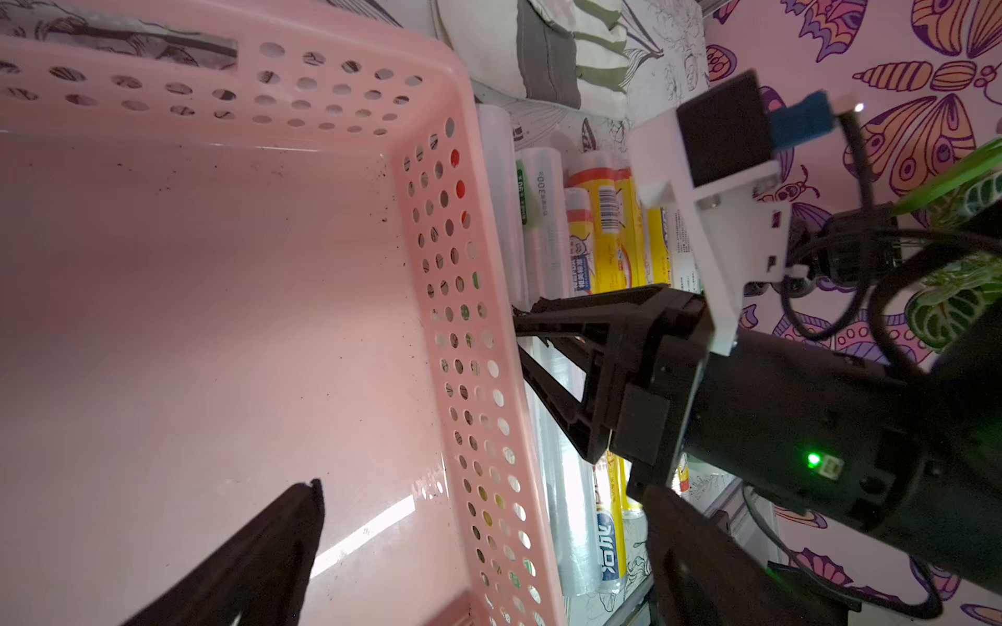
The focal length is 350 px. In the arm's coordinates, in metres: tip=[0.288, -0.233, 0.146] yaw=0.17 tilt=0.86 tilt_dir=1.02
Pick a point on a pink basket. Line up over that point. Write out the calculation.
Pink basket: pixel (255, 314)
Where the gripper would land: (343, 429)
Gap right in the image ~ -0.046 m
Gap up in the image ~ 0.059 m
Image right, in the arm's axes = (cos(yaw), sin(yaw)) = (cos(0.17), sin(0.17)) = (0.986, 0.169)
Image up, in the arm's axes = (-sin(yaw), cos(yaw)) = (-0.169, 0.986)
Move = gap right * image right + gap up * image up = -0.046 * (0.986, 0.169) + 0.059 * (-0.169, 0.986) = (-0.055, 0.050) m
Target = tip + move = (0.288, -0.233) + (-0.055, 0.050) = (0.233, -0.183) m
Length of the move = sqrt((-0.055)**2 + 0.050**2) = 0.074 m
Already lined up (within 0.02 m)? 0.074 >= 0.02, so no
